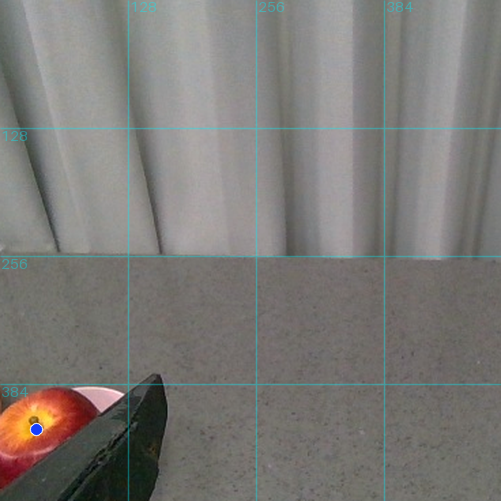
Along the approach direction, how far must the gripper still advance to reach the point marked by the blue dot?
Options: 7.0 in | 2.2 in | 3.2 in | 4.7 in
7.0 in
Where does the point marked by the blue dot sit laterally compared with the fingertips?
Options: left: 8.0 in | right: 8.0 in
left: 8.0 in
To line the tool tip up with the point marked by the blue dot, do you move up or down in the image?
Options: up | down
down
